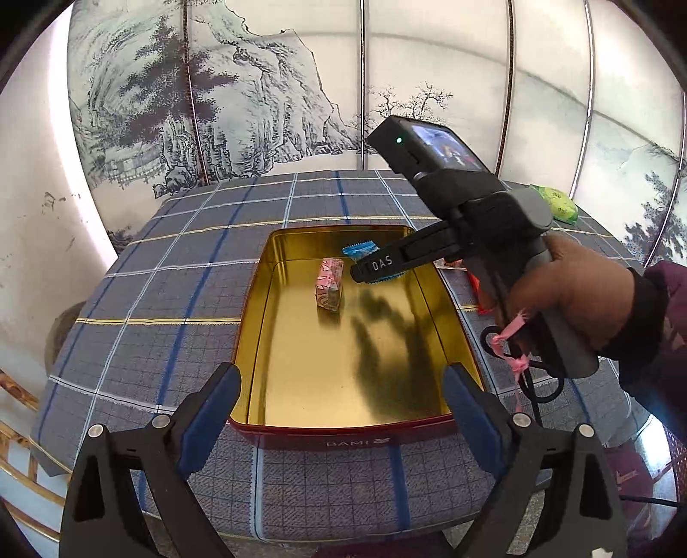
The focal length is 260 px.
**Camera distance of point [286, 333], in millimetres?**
257 mm

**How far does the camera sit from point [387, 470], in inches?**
6.3 in

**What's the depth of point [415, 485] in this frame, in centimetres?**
14.9 cm

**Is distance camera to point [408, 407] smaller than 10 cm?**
no

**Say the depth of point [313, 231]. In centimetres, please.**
32.1 cm

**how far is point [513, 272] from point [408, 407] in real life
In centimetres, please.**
13.8 cm

